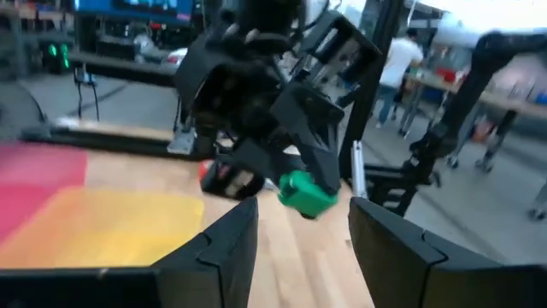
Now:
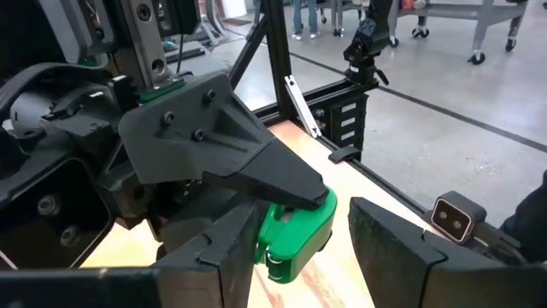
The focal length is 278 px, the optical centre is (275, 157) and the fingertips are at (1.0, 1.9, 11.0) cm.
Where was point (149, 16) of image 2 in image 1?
[344, 60]
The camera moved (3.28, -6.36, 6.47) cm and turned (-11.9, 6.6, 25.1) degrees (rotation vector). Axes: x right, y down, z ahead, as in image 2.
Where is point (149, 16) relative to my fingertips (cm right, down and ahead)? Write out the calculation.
Match in image 1: (344, 60)
Lens distortion: small
Corrected for the turn = (344, 60) rotated by (11.9, -6.6, -25.1) degrees = (252, -23)
Disparity in x = 252 − 149 = 103 px
Pixels from centre = 252 − 275 = -23 px
Depth = (focal length × move right − pixels from centre × move ahead) ÷ disparity = (278 × 3.28 − (-23) × 6.47) ÷ 103 = (911.84 − (-148.81)) ÷ 103 = 1060.65 ÷ 103 = 10.3 cm
Right of the camera = (x − centre x) × depth ÷ focal length = (149 − 275) × 10.3 ÷ 278 = -4.7 cm
Down from the camera = (y − centre y) × depth ÷ focal length = (16 − 157) × 10.3 ÷ 278 = -5.2 cm
Offset = (right, down, depth) − fingertips = (-4.7, -5.2, 10.3) − (1.0, 1.9, 11.0) = (-5.7, -7.1, -0.7) cm
Would the fingertips close on that exact spot? no
